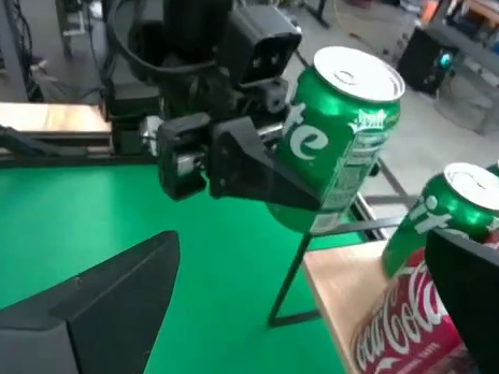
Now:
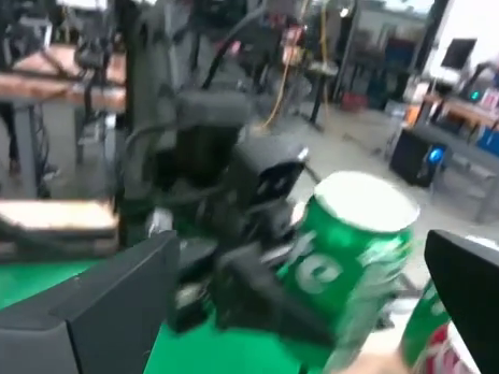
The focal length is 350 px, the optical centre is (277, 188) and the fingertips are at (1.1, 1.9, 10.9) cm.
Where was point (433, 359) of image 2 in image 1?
[410, 279]
